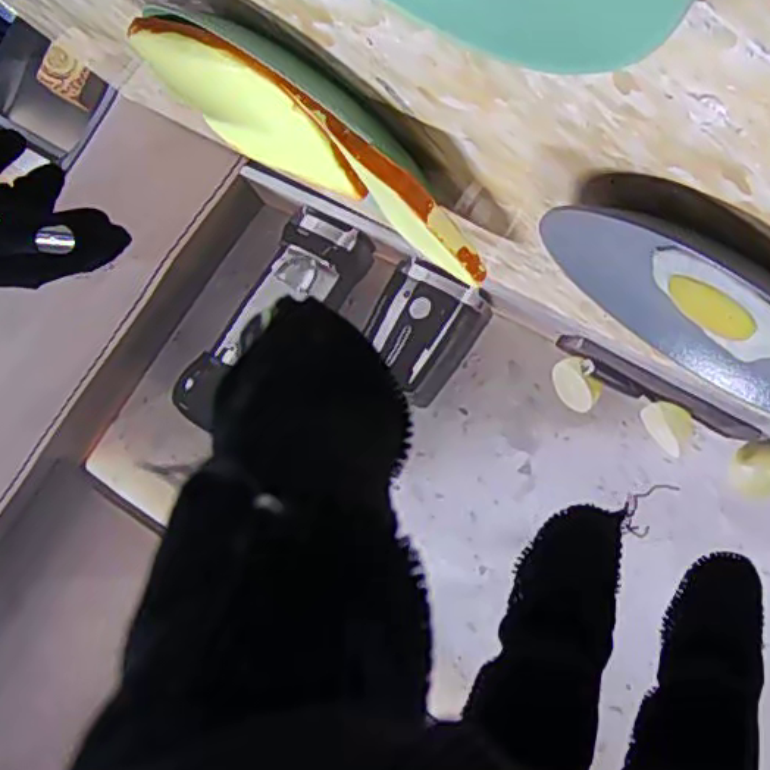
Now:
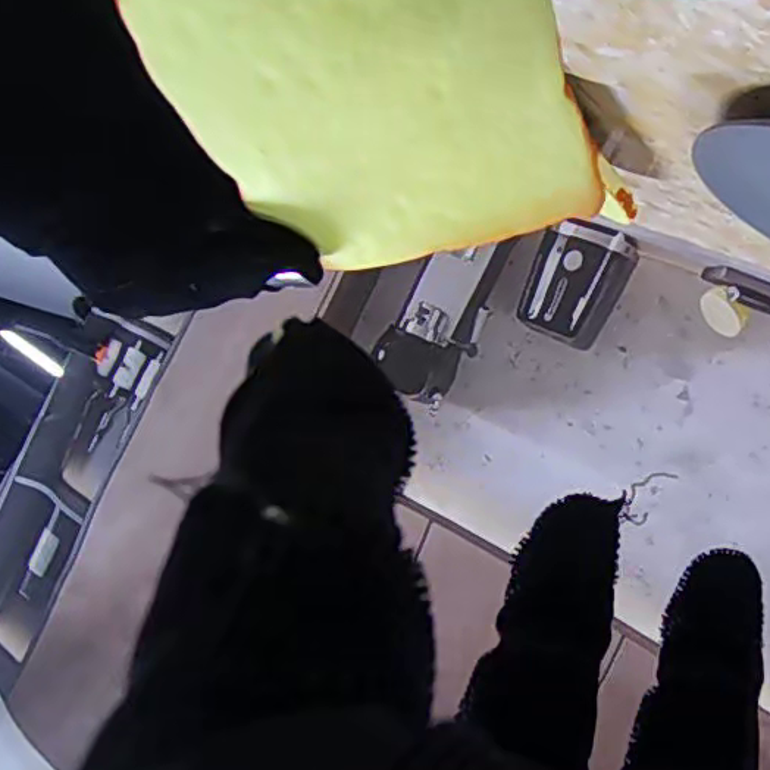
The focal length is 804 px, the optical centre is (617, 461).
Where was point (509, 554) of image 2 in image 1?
hidden
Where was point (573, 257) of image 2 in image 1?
[421, 305]
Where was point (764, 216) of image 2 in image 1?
[618, 303]
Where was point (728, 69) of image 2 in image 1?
[582, 148]
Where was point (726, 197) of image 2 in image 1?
[577, 278]
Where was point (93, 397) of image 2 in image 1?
out of view
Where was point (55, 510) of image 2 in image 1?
out of view
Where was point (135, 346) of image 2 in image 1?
out of view
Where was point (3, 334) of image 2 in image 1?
out of view
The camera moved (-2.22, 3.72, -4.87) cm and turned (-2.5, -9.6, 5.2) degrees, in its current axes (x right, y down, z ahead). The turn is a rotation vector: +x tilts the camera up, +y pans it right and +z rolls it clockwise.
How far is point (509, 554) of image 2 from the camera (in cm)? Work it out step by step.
In image 1: hidden, so can't triangulate
Depth by eye ~ 72.8 cm
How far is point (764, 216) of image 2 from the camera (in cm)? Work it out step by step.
In image 1: (618, 303)
Lens distortion: small
With the camera's turn undone = (618, 303) rotated by (2.5, 9.6, -5.2) degrees = (738, 258)
Disparity in y = 258 - 216 = 42 px
Pixels from centre = 258 - 461 = -203 px
Depth = (focal length * move down - pixels from centre * move ahead) / disparity = (804 * 3.72 - (-203) * (-4.87)) / 42 = (2990.88 - 988.61) / 42 = 2002.27 / 42 = 47.7 cm
